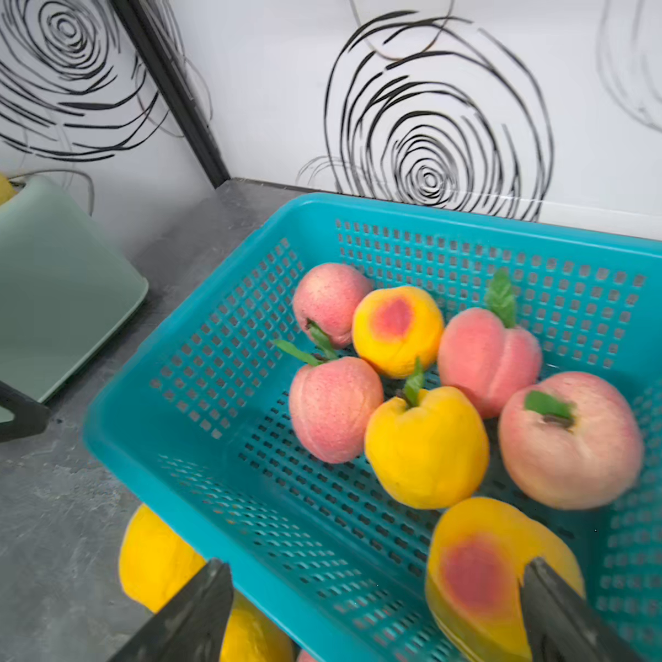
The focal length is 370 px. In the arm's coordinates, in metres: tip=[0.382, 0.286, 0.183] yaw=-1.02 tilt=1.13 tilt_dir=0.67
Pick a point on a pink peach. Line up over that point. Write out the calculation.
Pink peach: pixel (572, 465)
Spot straight below the gripper: (431, 585)
Offset right in the image ≈ 0.081 m
Offset up in the image ≈ 0.050 m
Image right, in the arm's axes = (cos(yaw), sin(yaw)) = (cos(-1.02), sin(-1.02)) = (0.523, -0.852)
Image up, in the arm's axes = (-sin(yaw), cos(yaw)) = (0.852, 0.523)
Move = offset right × image right + offset up × image up = 0.081 × (0.523, -0.852) + 0.050 × (0.852, 0.523) = (0.085, -0.043) m
Target = tip + move = (0.382, 0.286) + (0.085, -0.043) = (0.467, 0.243) m
Length of the move = √(0.085² + (-0.043)²) = 0.095 m
Lined up already (within 0.02 m)? 0.095 ≥ 0.02, so no
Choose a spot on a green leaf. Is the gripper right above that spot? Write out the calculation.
Green leaf: pixel (499, 302)
Spot straight below the gripper: (431, 585)
Offset right in the image ≈ 0.062 m
Offset up in the image ≈ 0.156 m
Image right, in the arm's axes = (cos(yaw), sin(yaw)) = (cos(-1.02), sin(-1.02)) = (0.523, -0.852)
Image up, in the arm's axes = (-sin(yaw), cos(yaw)) = (0.852, 0.523)
Move = offset right × image right + offset up × image up = 0.062 × (0.523, -0.852) + 0.156 × (0.852, 0.523) = (0.165, 0.029) m
Target = tip + move = (0.382, 0.286) + (0.165, 0.029) = (0.547, 0.315) m
Length of the move = √(0.165² + 0.029²) = 0.168 m
Lined up (within 0.02 m)? 0.168 ≥ 0.02, so no
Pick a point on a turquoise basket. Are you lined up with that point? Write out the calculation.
Turquoise basket: pixel (646, 313)
Spot straight below the gripper: (431, 585)
Offset right in the image ≈ 0.153 m
Offset up in the image ≈ 0.141 m
Image right, in the arm's axes = (cos(yaw), sin(yaw)) = (cos(-1.02), sin(-1.02)) = (0.523, -0.852)
Image up, in the arm's axes = (-sin(yaw), cos(yaw)) = (0.852, 0.523)
Move = offset right × image right + offset up × image up = 0.153 × (0.523, -0.852) + 0.141 × (0.852, 0.523) = (0.200, -0.057) m
Target = tip + move = (0.382, 0.286) + (0.200, -0.057) = (0.582, 0.229) m
Length of the move = √(0.200² + (-0.057)²) = 0.208 m
Lined up (within 0.02 m)? 0.208 ≥ 0.02, so no
